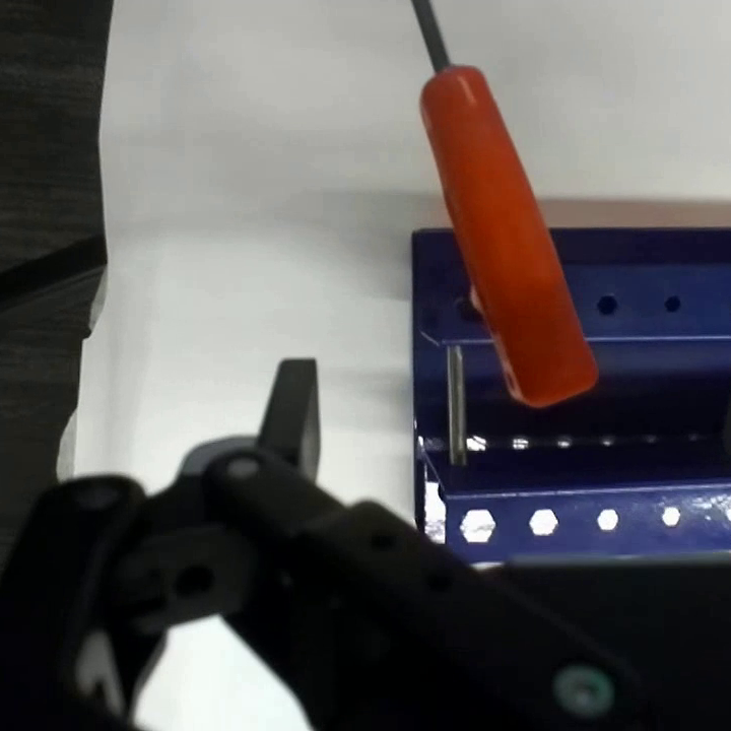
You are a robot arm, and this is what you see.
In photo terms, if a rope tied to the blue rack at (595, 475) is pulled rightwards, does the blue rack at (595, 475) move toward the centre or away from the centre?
away from the centre
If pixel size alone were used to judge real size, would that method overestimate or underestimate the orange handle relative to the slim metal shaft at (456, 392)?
overestimate
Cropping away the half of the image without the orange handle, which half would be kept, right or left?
right
